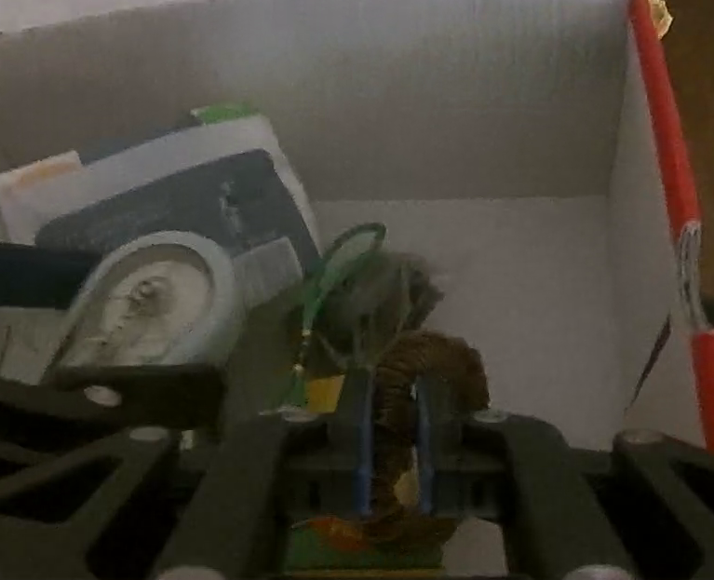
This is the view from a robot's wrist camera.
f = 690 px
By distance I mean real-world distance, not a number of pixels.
What's the straight distance from point (295, 358) over to point (621, 451)? 0.154 metres
Nearer to camera: point (44, 397), or point (264, 99)? Point (44, 397)
What's the camera depth reading for point (295, 358)? 0.230 metres
How far from the camera would you say point (621, 451) is? 0.087 metres
Camera-wise, point (589, 411) or point (557, 236), which is closer? Point (589, 411)
Tell me the distance between the camera and point (96, 415). 0.129 metres
What's the as-the-crow-flies distance from point (264, 99) to point (557, 236)? 0.129 metres
